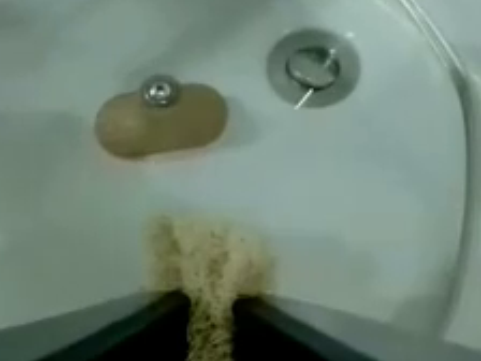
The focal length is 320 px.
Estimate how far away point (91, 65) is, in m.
0.22
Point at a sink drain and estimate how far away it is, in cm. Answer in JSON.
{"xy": [314, 67], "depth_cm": 19.7}
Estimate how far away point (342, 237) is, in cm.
15.6
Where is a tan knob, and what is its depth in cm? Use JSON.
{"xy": [157, 119], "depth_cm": 17.5}
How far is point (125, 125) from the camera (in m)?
0.18
